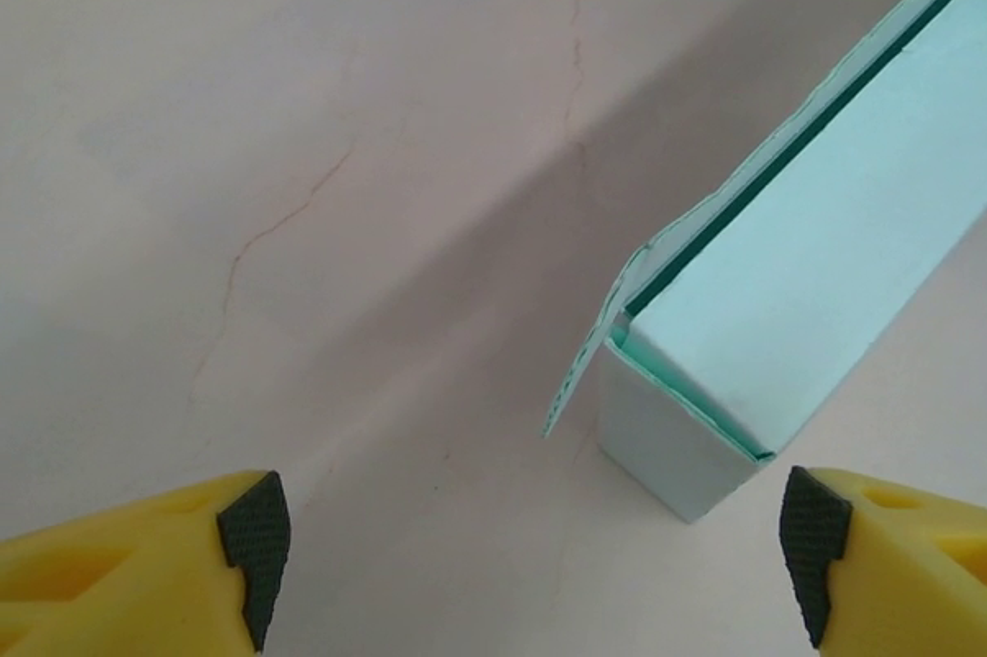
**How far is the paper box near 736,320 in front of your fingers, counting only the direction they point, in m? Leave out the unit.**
0.047

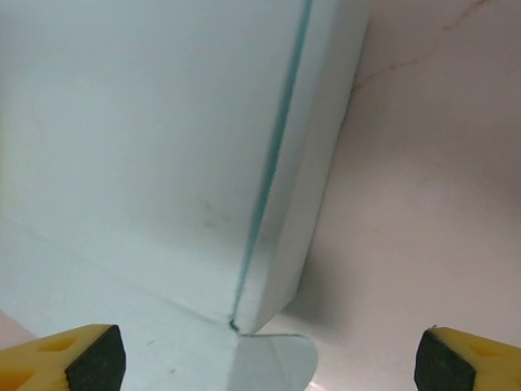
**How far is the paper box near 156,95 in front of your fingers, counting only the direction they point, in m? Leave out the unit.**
0.060

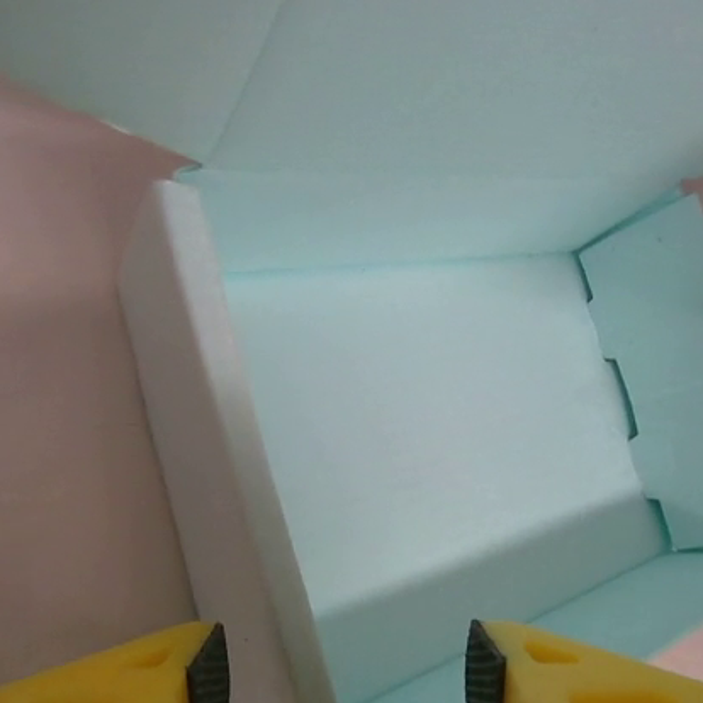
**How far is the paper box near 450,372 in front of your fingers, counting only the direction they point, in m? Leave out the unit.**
0.093

